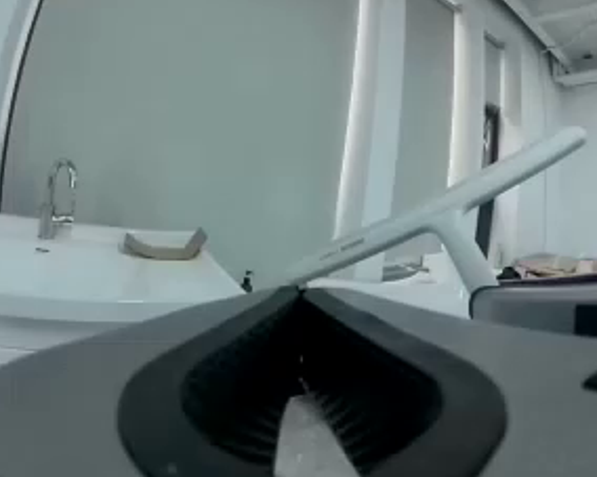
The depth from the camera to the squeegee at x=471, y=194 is 19.9 cm.
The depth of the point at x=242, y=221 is 148.9 cm.
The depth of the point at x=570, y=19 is 199.5 cm.
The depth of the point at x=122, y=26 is 96.4 cm.
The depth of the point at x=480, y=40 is 196.3 cm.
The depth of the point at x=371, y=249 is 22.0 cm.
